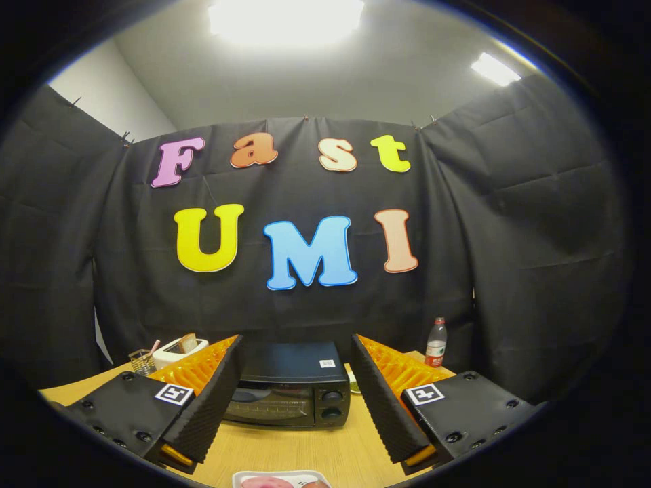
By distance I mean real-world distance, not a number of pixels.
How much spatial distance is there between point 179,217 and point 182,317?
49.5 cm

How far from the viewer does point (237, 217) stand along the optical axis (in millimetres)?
856

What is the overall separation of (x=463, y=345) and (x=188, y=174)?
1.578m

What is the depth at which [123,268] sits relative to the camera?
0.705 m

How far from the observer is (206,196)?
0.861 m

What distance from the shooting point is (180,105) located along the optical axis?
6.390ft

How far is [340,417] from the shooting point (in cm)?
29.4

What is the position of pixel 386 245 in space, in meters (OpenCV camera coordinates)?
(0.255, 0.003, 0.909)

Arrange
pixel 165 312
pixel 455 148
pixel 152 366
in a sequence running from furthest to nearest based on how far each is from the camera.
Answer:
pixel 455 148
pixel 165 312
pixel 152 366

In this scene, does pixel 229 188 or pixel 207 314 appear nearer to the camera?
pixel 207 314

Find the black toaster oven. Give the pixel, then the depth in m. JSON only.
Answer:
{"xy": [290, 393], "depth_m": 0.302}

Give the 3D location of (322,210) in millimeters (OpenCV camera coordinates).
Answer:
(-11, -159, 906)

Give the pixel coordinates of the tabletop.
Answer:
[297,451]

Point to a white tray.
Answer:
(278, 477)

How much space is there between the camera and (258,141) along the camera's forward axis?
0.961 m

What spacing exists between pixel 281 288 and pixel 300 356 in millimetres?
401

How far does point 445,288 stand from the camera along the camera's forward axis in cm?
86.0

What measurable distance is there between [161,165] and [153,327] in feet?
3.068

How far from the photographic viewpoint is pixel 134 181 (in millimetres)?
818
